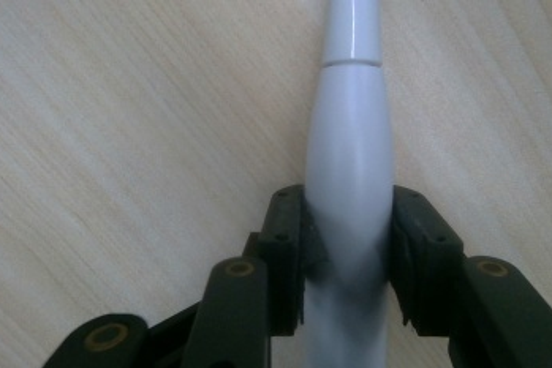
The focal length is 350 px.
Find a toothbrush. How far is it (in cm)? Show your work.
Pixel: (350, 158)
Endpoints: (305, 189), (391, 190)
Size in the image = √((391 - 305)² + (190 - 189)²) = 86 px
True size ≈ 2.1 cm
Depth = focal length · true size / size in the image = 350 · 2.1 / 86 = 8.5 cm
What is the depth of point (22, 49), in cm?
10.5
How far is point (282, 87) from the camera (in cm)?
10.8
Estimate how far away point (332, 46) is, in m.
0.080
